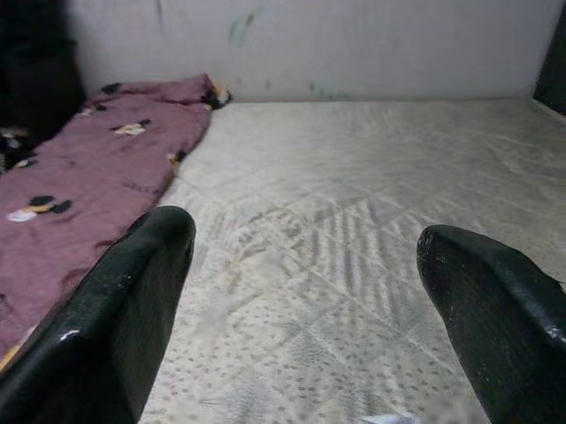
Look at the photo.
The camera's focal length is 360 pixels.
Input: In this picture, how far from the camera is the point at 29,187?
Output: 0.904 meters.
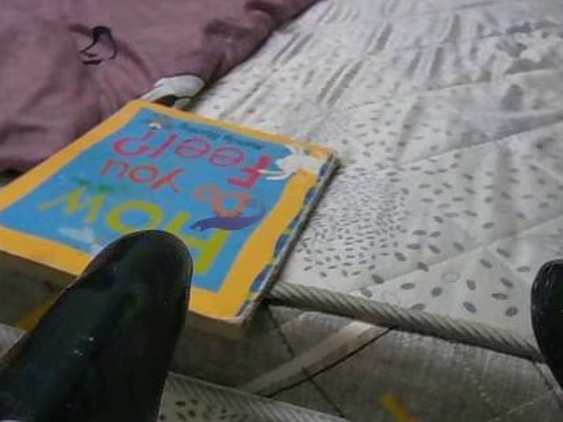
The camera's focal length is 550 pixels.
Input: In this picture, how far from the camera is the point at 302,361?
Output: 0.289 meters.
